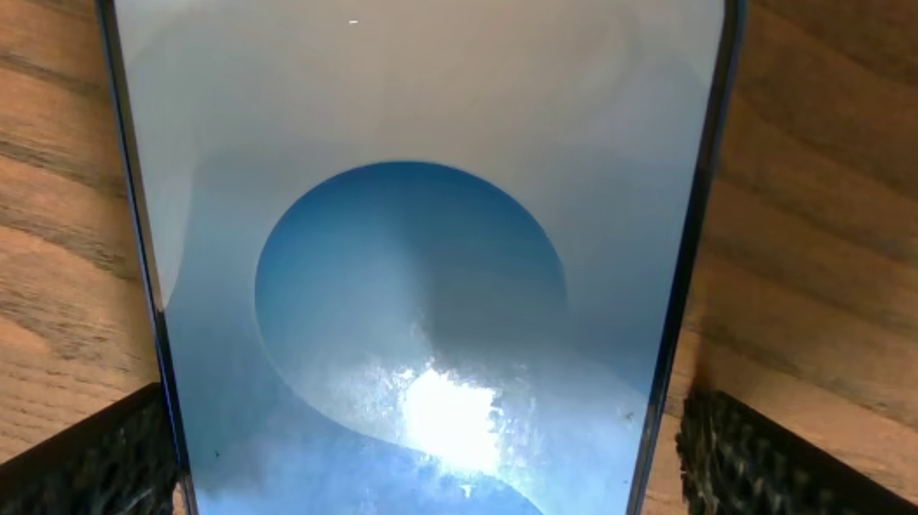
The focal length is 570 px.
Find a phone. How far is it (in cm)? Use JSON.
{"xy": [421, 91], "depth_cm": 6.7}
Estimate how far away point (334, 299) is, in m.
0.078
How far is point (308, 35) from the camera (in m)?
0.066
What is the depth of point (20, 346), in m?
0.092
